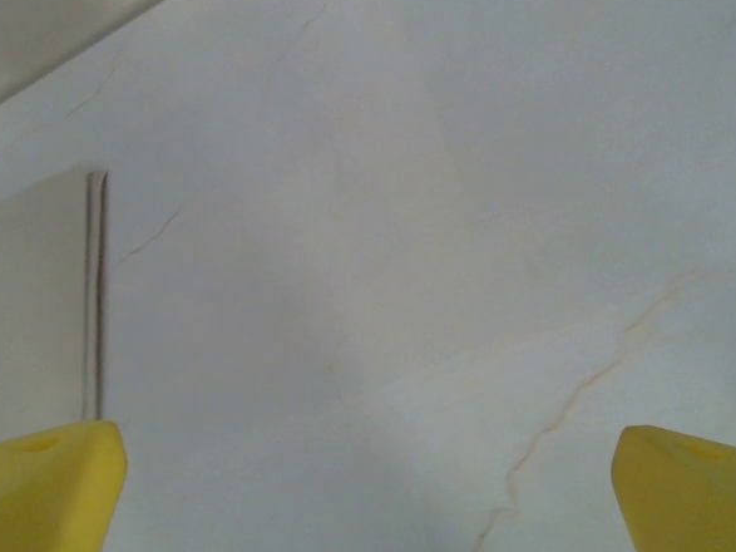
> Which lies at a shorter distance from the camera: the spot at pixel [709, 277] or the spot at pixel [221, 201]? Format: JSON
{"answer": "spot at pixel [709, 277]"}
> Is it the case that the spot at pixel [514, 67] is closer to the camera than the spot at pixel [362, 551]? Format: JSON
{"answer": false}
> distance camera the spot at pixel [179, 236]
(in cm) Format: JSON
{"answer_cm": 30.3}
